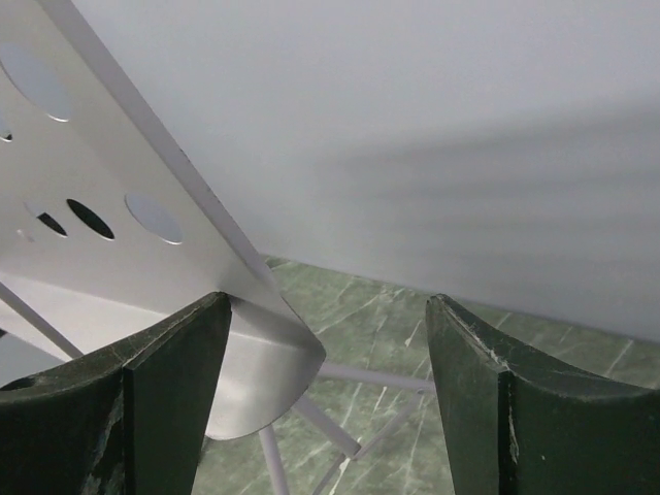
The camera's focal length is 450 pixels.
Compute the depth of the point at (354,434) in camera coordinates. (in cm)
61.3 cm
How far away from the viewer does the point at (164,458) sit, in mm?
98 mm
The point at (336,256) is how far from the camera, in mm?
815 mm
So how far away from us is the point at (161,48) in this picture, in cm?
64.6 cm
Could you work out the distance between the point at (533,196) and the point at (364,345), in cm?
35.4 cm
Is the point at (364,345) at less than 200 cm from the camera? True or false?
True
